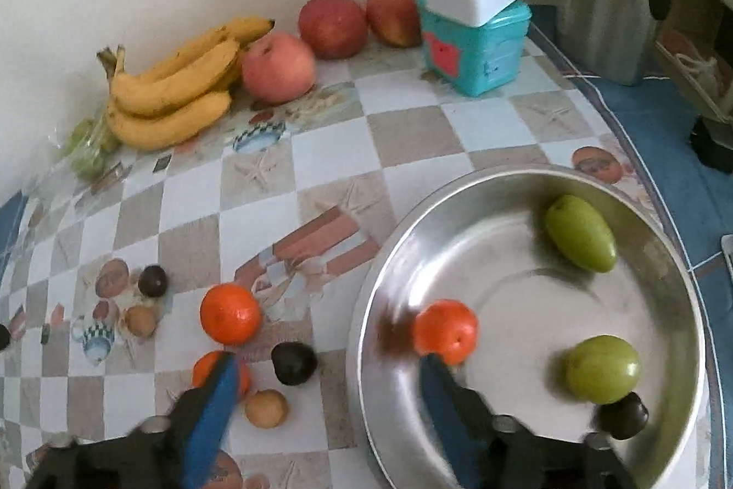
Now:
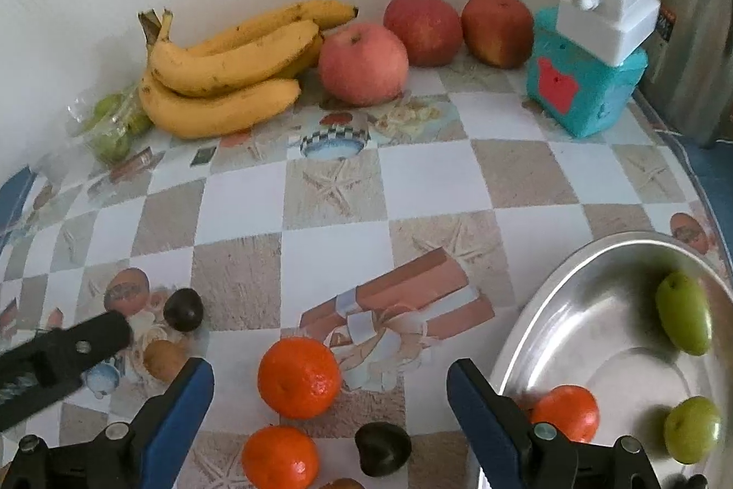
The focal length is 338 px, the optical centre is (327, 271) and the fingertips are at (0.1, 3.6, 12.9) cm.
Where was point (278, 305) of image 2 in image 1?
[218, 267]
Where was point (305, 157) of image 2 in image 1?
[236, 153]
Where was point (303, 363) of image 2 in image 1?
[229, 301]
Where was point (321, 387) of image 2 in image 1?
[243, 317]
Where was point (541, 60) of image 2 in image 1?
[428, 34]
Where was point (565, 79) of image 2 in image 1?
[448, 47]
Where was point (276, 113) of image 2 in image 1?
[214, 120]
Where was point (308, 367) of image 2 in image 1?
[233, 304]
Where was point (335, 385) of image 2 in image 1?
[256, 317]
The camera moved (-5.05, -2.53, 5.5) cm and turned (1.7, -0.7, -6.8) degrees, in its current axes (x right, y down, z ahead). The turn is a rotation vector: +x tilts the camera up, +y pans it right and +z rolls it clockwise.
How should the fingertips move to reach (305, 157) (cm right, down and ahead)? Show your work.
Same point in image 1: (236, 153)
Lens distortion: too large to triangulate
Depth by eye ≈ 23.7 cm
Right of the camera ≈ -1.6 cm
Down from the camera ≈ -8.3 cm
Offset = (right, down, depth) - fingertips = (-1.6, -8.3, 23.7) - (0.1, 3.6, 12.9) = (-1.7, -11.9, 10.8) cm
Would the fingertips close on that exact spot? no
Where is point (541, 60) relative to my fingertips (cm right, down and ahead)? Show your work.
Same point in image 1: (428, 34)
Lens distortion: too large to triangulate
Depth by eye ≈ 18.2 cm
Right of the camera ≈ 16.5 cm
Down from the camera ≈ -16.3 cm
Offset = (right, down, depth) - fingertips = (16.5, -16.3, 18.2) - (0.1, 3.6, 12.9) = (16.4, -19.9, 5.3) cm
Would the fingertips close on that exact spot? no
